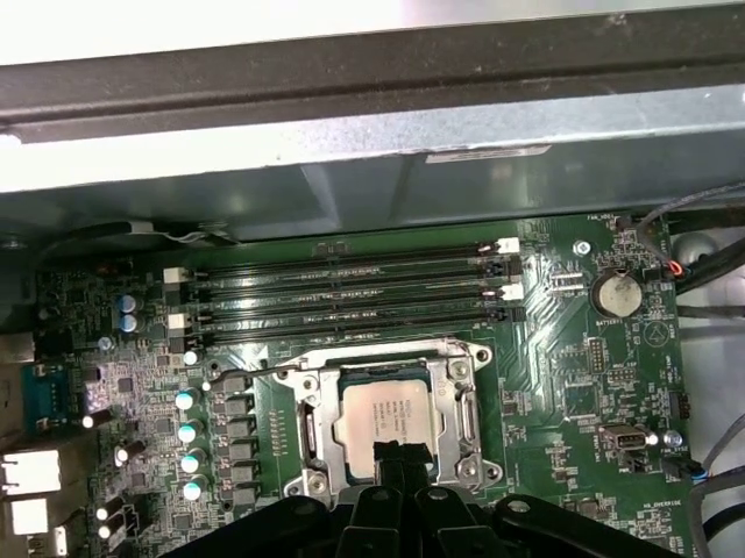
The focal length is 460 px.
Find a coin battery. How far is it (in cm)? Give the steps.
Position in the image: (618, 294)
Edge pixels: (599, 276), (635, 312)
Size in the image = sqrt((635 - 599)^2 + (312 - 276)^2) = 51 px
Actual size ≈ 2.3 cm
Distance from the camera = focal length * actual size / size in the image = 460 * 2.3 / 51 = 20.7 cm
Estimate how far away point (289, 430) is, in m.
0.22
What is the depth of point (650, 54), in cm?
6.9
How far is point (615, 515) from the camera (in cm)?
21.7
